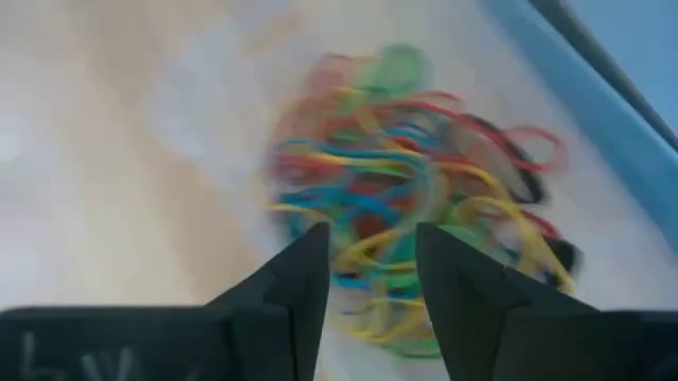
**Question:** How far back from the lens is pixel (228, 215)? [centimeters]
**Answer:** 20.5 centimeters.

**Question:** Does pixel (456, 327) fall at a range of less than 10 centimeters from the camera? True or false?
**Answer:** True.

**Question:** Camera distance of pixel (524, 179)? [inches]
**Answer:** 7.2 inches.

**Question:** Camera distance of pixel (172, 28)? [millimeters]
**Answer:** 234 millimeters.

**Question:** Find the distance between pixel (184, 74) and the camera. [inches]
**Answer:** 8.9 inches.

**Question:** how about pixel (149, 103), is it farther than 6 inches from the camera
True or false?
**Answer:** True.

